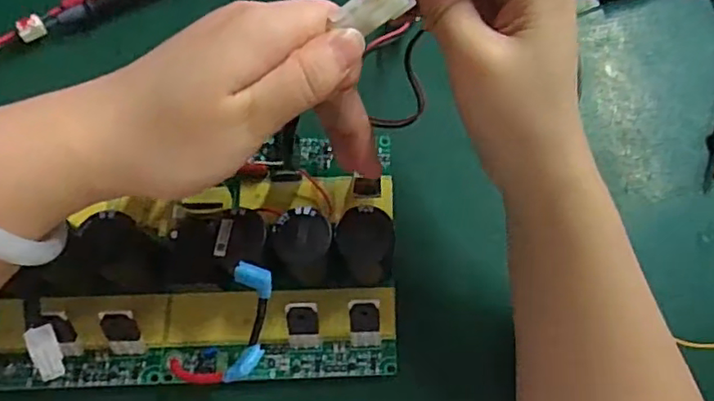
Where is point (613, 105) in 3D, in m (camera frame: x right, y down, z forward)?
(0.165, -0.061, 0.369)

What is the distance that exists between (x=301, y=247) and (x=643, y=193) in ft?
0.683

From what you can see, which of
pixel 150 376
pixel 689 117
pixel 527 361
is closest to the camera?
pixel 527 361

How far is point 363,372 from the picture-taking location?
0.317 metres

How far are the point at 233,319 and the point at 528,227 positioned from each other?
166 mm

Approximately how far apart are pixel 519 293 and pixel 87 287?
22.6 cm

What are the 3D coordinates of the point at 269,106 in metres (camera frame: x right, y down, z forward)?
(-0.032, -0.035, 0.223)

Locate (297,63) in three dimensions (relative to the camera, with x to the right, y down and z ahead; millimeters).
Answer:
(-22, -51, 224)

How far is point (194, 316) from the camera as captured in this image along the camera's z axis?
331 millimetres

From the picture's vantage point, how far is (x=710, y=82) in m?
0.372

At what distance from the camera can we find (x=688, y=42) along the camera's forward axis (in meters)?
0.384

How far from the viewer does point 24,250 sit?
221 millimetres

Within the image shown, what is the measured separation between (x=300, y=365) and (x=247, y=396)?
3.2cm

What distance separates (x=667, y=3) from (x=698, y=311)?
0.692 feet

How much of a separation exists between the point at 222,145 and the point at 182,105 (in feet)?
0.065

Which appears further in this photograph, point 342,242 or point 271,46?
point 342,242

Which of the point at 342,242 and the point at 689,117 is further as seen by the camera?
the point at 689,117

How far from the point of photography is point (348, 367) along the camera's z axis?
0.319m

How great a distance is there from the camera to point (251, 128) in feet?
0.732

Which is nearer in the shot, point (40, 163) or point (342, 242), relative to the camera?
point (40, 163)

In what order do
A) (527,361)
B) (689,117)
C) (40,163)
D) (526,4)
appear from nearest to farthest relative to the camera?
(40,163), (526,4), (527,361), (689,117)

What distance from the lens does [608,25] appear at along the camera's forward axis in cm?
38.8

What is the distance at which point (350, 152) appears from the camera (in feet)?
0.914
